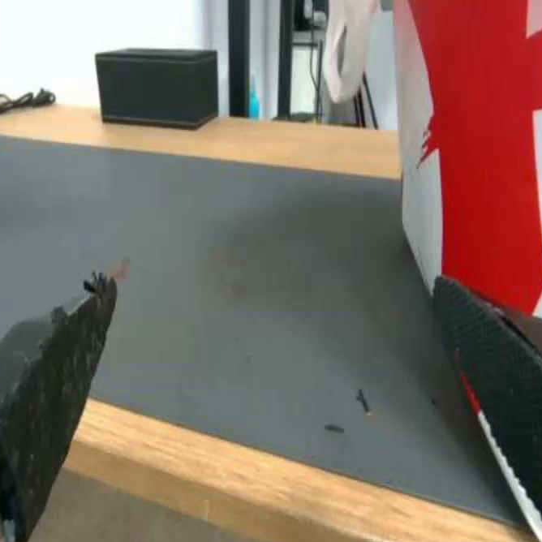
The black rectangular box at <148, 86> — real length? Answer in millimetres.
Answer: 223
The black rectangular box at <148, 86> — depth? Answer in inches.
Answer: 28.3
